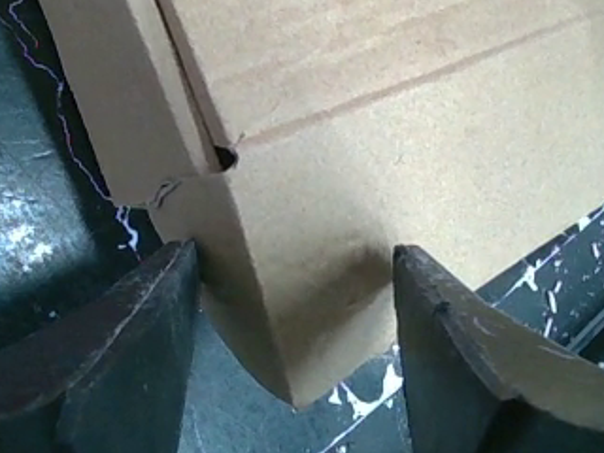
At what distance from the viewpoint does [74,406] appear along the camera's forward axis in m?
0.07

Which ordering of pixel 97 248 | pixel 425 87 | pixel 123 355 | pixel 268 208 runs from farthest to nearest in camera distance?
pixel 97 248 > pixel 425 87 > pixel 268 208 > pixel 123 355

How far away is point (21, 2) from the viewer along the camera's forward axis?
6.76 inches

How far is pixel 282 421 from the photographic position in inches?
7.90

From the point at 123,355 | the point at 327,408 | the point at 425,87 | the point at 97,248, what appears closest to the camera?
the point at 123,355

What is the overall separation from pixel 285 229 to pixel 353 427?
0.09 meters

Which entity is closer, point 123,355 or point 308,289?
point 123,355

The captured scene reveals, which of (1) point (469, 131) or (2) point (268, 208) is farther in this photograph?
(1) point (469, 131)

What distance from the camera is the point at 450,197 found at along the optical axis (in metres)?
0.16

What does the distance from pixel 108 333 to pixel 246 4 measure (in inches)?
2.77

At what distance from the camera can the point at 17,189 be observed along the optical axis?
0.556 ft

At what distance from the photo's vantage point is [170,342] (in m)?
0.12

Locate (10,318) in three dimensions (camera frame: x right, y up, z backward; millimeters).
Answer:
(-66, -20, -168)

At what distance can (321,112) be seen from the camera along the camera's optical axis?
142 millimetres

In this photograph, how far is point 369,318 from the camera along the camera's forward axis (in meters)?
0.15

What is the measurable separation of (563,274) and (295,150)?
18.0 centimetres

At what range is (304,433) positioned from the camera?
0.669 feet

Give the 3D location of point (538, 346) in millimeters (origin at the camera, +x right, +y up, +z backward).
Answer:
(30, -15, -93)

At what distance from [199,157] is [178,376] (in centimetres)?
3.8

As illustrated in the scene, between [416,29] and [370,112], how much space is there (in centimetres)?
2.4

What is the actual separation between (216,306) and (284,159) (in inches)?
1.43

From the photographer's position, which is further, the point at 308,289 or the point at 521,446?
the point at 308,289

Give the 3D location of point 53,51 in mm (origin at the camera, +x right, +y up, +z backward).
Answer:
(-60, 42, -175)
